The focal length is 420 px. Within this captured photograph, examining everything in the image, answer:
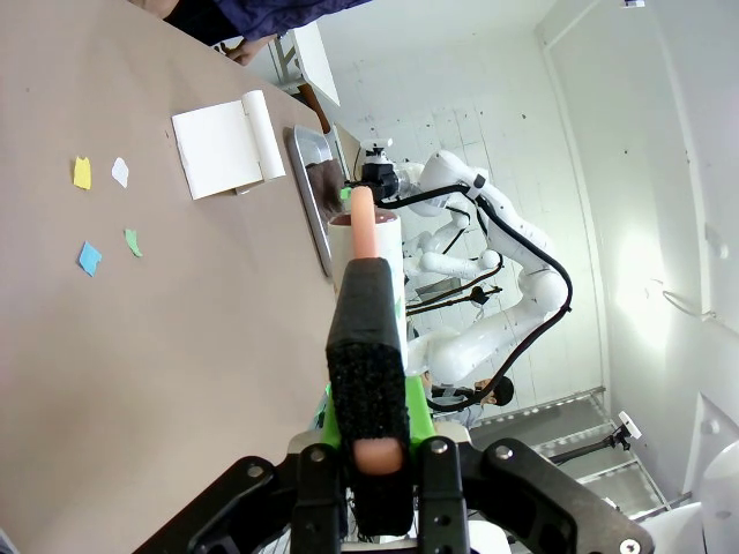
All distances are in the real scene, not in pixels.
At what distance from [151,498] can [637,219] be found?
3.34 metres

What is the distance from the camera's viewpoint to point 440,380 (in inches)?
44.46

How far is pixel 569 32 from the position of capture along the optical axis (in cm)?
274.1

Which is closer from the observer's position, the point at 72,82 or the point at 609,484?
the point at 72,82

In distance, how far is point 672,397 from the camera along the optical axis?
8.535 ft

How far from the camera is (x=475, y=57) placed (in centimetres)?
369.4

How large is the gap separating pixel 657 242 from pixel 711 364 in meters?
0.94

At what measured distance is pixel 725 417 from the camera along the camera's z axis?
190.7 centimetres

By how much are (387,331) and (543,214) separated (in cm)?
426.0

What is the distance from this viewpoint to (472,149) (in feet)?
13.02

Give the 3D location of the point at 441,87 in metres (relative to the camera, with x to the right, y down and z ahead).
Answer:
(0.657, -2.170, 3.863)

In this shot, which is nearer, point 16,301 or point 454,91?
point 16,301

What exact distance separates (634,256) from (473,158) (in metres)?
1.88

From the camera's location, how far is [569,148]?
12.060 feet

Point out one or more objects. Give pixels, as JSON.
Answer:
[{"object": "white lint roller", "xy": [389, 252]}]

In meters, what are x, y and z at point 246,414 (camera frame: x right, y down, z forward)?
(-0.148, 0.131, 0.443)

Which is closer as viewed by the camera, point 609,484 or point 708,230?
point 708,230

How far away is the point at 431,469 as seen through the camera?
0.315 feet
